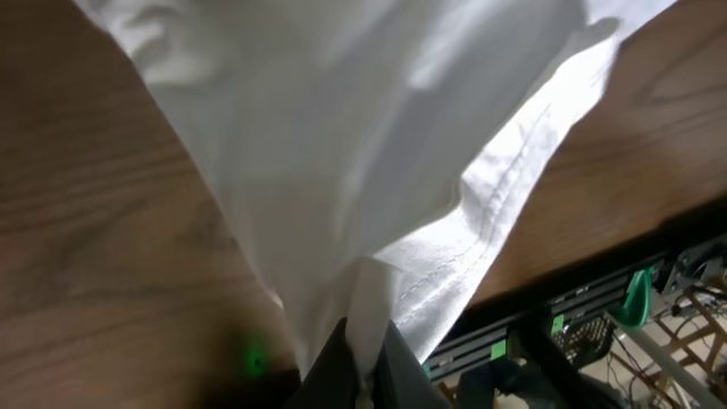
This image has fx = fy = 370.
Q: The point at <119, 144> is how far from the camera (centimeters)?
A: 17.1 centimeters
Q: Which object lies further away from the lens, the point at <38, 117> or the point at <395, 175>?
A: the point at <395, 175>
Q: Depth to the point at <549, 258>, please. [centimeters]
A: 32.3 centimeters
Q: Report the depth value at the point at <403, 75>. [centimeters]
A: 18.6 centimeters
Q: Let me know the depth of the point at <274, 123>. [centimeters]
A: 18.2 centimeters
Q: depth from camera for the point at <508, 27>
[centimeters]
A: 19.3 centimeters
